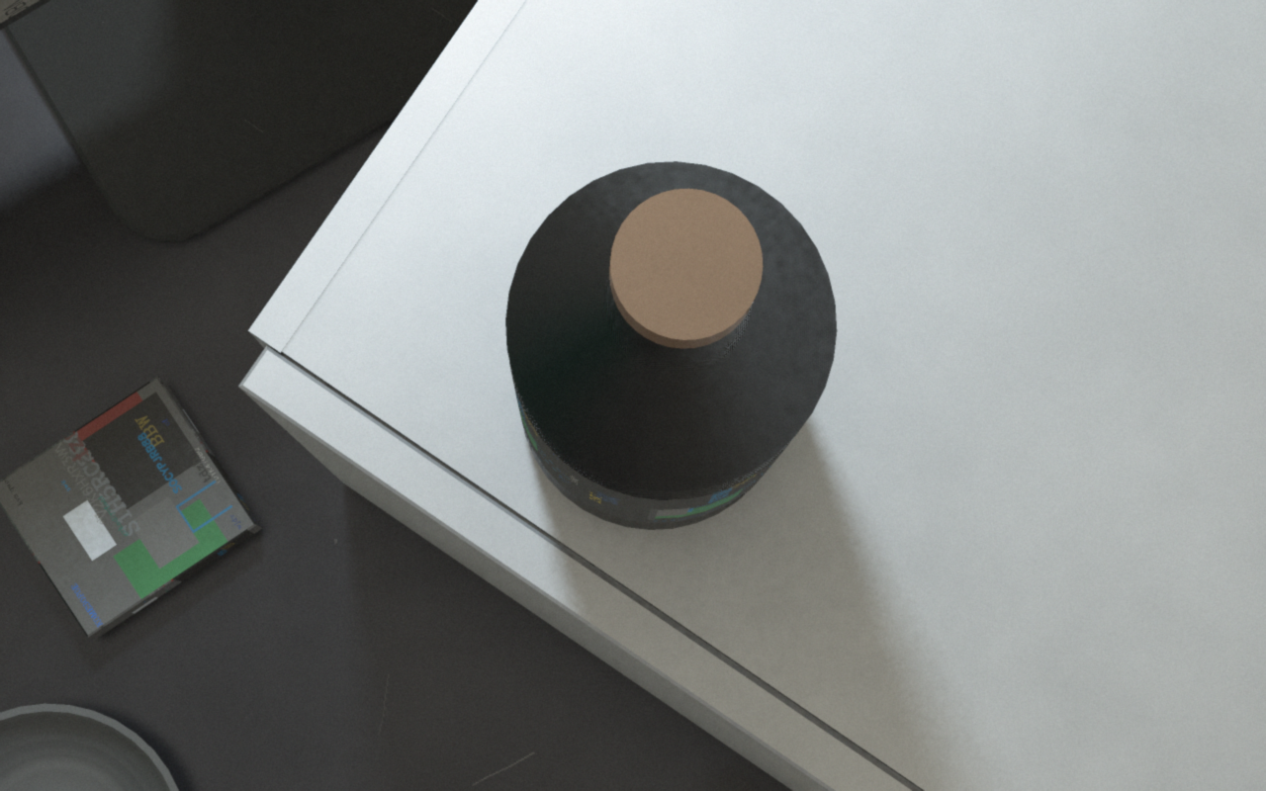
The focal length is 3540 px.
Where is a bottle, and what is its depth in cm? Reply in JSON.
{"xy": [667, 341], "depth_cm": 70.3}
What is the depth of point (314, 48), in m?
1.447
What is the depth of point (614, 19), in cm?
100.5
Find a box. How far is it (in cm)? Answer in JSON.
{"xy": [126, 508], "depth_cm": 141.2}
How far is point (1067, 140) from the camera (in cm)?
100.4
